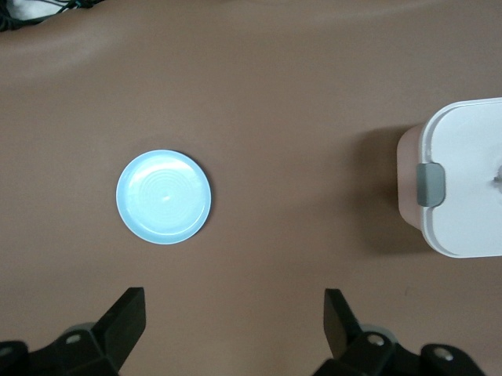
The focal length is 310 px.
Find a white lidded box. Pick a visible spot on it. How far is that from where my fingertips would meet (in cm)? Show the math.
Where the fingertips would meet: at (234, 306), depth ≈ 16.4 cm
White lidded box: at (463, 189), depth ≈ 44.9 cm
Ahead = object depth − fingertip depth = 44.9 − 16.4 = 28.5 cm
Right of the fingertips ≈ 32.3 cm
Down from the fingertips ≈ -6.5 cm
Straight-line distance = √(ahead² + right² + down²) = √(28.5² + 32.3² + (-6.5)²) = 43.6 cm
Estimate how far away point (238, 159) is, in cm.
60.2
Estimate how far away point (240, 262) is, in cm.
62.4
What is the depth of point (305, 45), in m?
0.58
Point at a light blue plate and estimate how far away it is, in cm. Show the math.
Pixel: (163, 197)
Edges: (116, 197), (211, 197)
Apparent size = 211 − 116 = 95 px
Physical size ≈ 18.8 cm
Distance from the camera = focal length × physical size / apparent size = 310 × 18.8 / 95 = 61.3 cm
